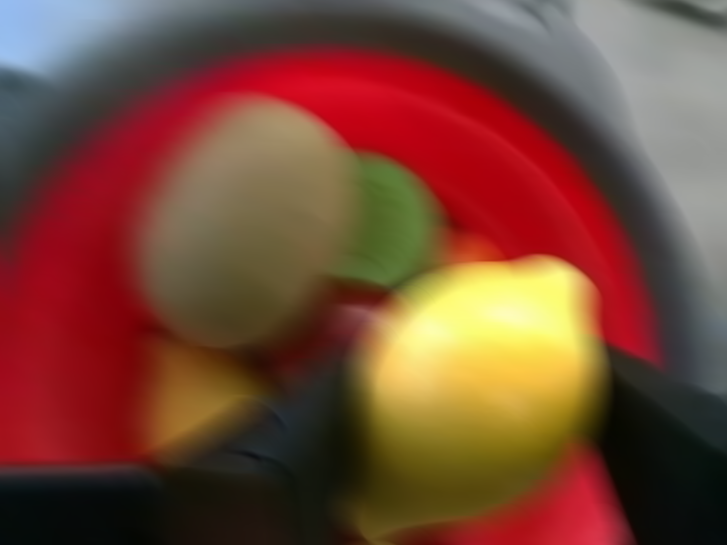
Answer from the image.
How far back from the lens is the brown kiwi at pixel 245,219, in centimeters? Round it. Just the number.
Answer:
12
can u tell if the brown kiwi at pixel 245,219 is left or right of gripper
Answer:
left
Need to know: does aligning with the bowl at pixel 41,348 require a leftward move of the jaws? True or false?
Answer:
True
